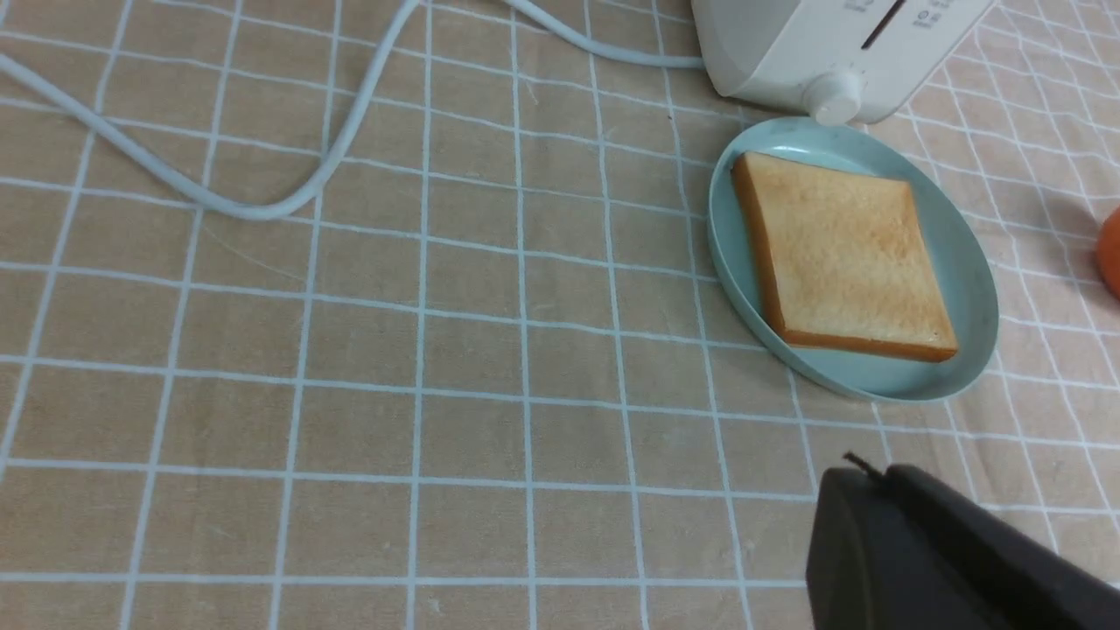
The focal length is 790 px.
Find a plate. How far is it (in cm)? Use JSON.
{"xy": [972, 289], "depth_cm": 46.3}
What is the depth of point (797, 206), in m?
0.433
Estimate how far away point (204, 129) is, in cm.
36.0
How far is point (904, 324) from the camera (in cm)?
41.9
